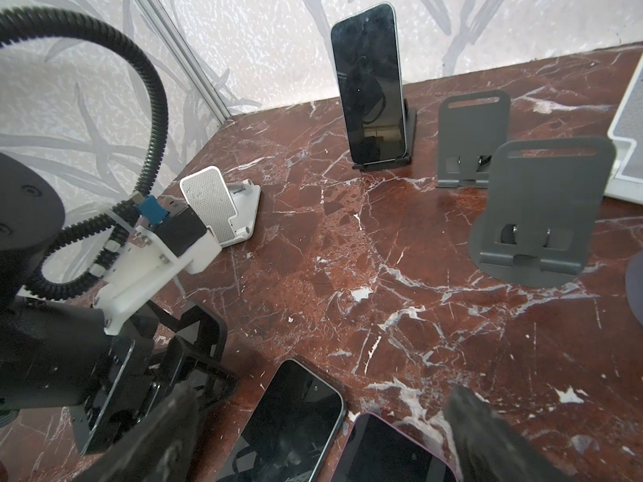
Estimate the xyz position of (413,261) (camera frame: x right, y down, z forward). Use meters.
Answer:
(0.089, 0.019, 0.267)

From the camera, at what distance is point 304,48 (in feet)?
1.794

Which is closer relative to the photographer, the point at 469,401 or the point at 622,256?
the point at 469,401

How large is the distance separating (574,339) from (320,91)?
1.912 ft

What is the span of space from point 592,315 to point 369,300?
0.520ft

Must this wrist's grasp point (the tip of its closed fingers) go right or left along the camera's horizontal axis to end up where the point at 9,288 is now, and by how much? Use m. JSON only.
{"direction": "left", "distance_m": 0.133}

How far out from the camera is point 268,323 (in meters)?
0.292

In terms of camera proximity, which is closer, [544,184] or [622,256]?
[544,184]

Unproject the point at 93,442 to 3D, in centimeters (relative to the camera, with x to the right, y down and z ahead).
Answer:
(-12.9, 10.7, 15.1)

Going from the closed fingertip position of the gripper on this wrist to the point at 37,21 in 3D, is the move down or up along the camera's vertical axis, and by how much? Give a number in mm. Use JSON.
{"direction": "up", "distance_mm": 132}

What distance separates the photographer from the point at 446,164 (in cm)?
28.9

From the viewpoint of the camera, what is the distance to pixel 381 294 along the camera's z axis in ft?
0.854

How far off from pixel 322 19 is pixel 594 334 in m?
0.561

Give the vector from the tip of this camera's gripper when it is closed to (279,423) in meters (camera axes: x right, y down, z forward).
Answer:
(-0.032, 0.087, 0.125)

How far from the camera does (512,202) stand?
0.186 metres

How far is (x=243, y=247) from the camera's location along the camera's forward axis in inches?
15.11

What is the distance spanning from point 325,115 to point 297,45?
0.159 m

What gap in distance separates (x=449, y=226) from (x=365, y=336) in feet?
0.438

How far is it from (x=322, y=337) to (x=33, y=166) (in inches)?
25.12

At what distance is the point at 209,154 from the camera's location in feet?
2.099

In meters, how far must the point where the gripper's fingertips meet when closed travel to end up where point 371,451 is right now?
0.128

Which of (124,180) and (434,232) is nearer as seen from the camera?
(434,232)

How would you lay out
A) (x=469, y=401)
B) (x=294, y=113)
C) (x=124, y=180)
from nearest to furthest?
(x=469, y=401), (x=294, y=113), (x=124, y=180)

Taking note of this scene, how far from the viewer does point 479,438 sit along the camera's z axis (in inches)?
2.98

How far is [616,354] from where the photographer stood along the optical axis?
0.174m

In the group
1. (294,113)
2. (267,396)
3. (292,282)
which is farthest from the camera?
(294,113)

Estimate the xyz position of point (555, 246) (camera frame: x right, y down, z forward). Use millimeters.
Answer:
(160, 4, 189)
